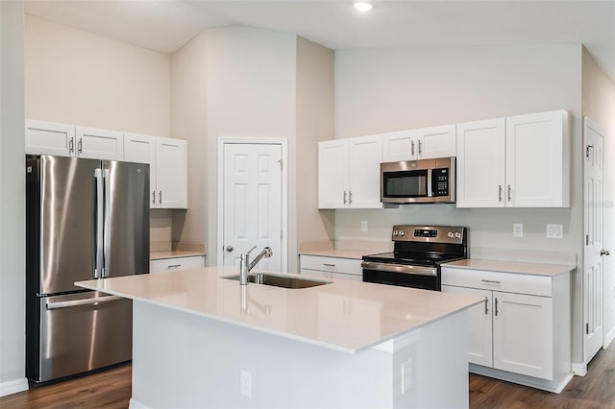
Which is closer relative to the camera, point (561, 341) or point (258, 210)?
point (561, 341)

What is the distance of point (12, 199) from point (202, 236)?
1.77 meters

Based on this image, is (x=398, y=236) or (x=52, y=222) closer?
(x=52, y=222)

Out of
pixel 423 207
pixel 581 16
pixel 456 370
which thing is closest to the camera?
pixel 456 370

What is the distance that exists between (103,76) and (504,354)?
457 centimetres

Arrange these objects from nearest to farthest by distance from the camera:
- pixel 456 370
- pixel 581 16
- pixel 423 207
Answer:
1. pixel 456 370
2. pixel 581 16
3. pixel 423 207

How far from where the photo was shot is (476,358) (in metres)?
3.57

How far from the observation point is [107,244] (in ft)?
12.4

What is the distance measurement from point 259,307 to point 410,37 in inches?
124

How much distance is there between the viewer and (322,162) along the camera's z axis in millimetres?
4934

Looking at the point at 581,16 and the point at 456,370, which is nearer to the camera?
the point at 456,370

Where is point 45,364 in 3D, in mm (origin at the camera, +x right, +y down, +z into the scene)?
(-1990, 1216, 3455)

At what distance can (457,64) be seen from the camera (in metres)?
4.26

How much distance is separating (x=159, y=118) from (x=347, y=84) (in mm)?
2159

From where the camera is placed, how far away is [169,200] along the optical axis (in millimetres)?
4738

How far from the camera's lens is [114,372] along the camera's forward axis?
378 centimetres

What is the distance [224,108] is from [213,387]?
2972mm

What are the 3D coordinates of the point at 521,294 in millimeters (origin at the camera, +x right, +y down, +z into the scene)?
(1570, 660, 3338)

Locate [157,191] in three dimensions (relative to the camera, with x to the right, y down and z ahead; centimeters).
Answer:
(-153, -13, 463)

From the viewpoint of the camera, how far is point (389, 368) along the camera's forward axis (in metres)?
1.70

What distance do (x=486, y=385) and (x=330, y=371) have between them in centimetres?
206

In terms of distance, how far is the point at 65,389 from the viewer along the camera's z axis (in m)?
3.41

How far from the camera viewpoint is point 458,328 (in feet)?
7.23
